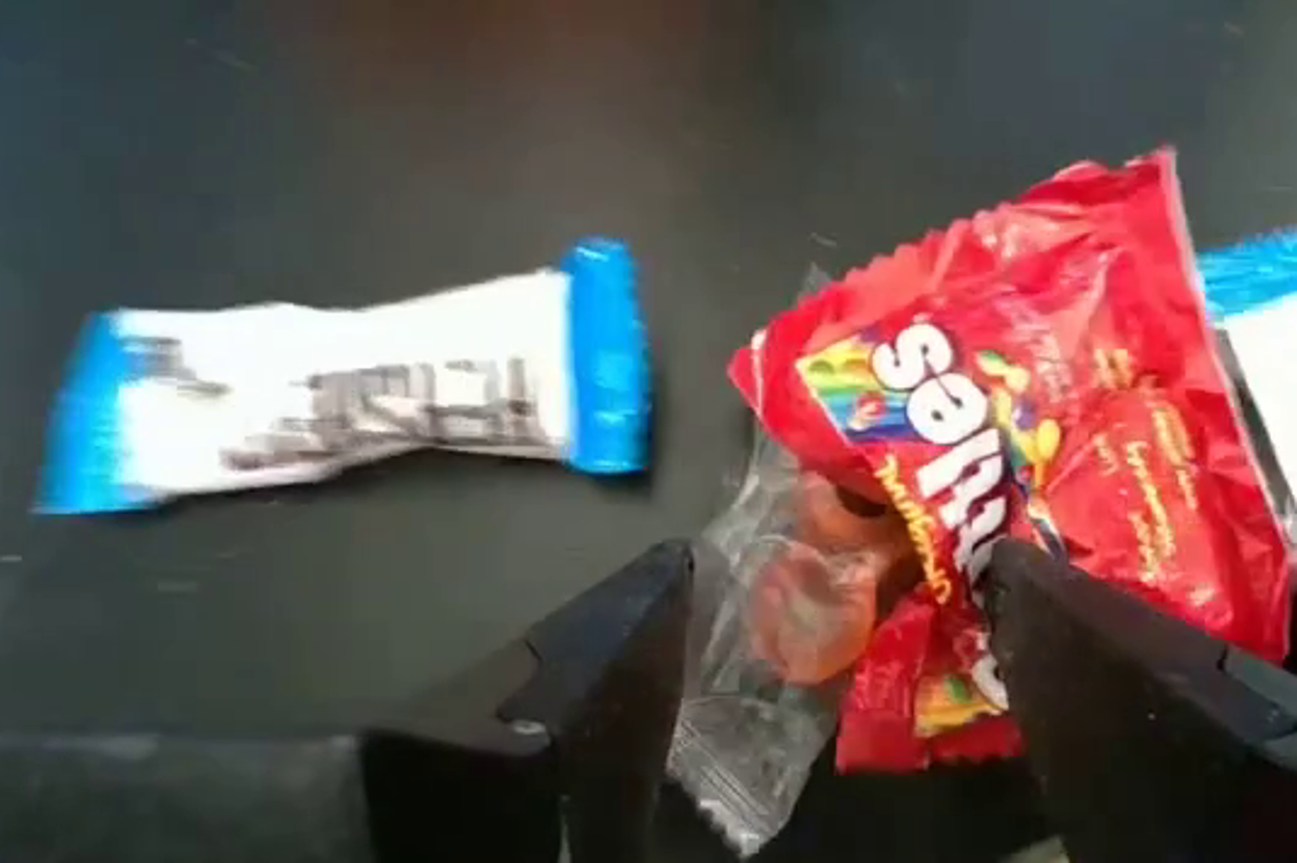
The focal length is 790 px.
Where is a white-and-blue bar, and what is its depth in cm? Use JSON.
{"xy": [328, 398], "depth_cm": 11.6}
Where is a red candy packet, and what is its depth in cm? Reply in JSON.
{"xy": [1046, 449], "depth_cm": 9.8}
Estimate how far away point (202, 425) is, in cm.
11.5
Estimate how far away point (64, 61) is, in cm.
14.6
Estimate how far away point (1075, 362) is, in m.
0.101
